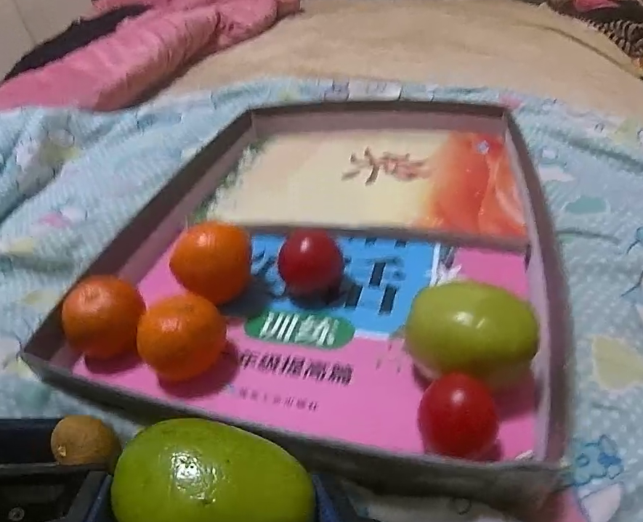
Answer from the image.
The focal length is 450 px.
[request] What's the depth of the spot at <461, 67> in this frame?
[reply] Approx. 55.5 centimeters.
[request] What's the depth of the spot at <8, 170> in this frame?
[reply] Approx. 39.0 centimeters.
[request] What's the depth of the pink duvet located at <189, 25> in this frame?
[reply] Approx. 81.2 centimeters.
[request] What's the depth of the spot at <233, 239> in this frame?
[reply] Approx. 20.5 centimeters.
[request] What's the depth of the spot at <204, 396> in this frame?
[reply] Approx. 17.2 centimeters.
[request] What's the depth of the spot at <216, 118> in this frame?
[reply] Approx. 45.2 centimeters.
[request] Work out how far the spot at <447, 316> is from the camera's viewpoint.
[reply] Approx. 14.8 centimeters.
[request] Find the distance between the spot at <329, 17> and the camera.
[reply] Approx. 107.3 centimeters.
